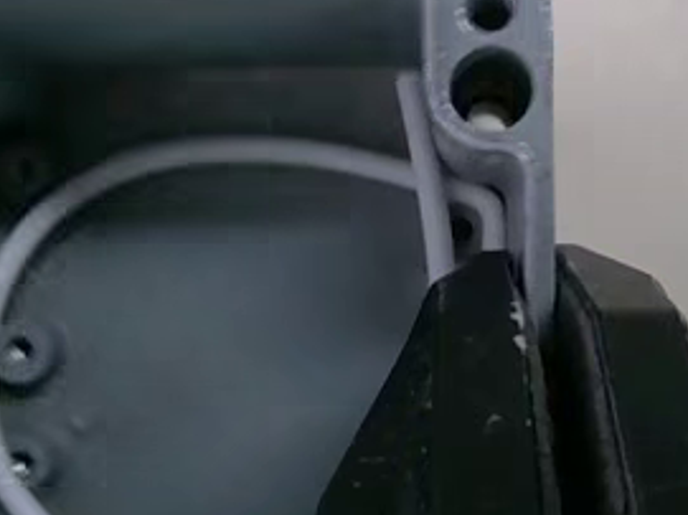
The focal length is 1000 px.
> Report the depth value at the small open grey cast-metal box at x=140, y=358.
122 millimetres
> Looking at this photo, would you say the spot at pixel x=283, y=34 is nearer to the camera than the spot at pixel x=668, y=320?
No
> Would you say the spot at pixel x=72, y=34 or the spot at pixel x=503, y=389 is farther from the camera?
The spot at pixel x=72, y=34
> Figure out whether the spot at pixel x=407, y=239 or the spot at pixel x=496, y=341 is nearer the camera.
The spot at pixel x=496, y=341
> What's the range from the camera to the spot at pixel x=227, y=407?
121 millimetres
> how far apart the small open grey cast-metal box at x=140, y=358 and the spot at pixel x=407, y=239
34 millimetres
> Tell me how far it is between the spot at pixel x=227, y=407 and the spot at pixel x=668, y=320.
61 millimetres
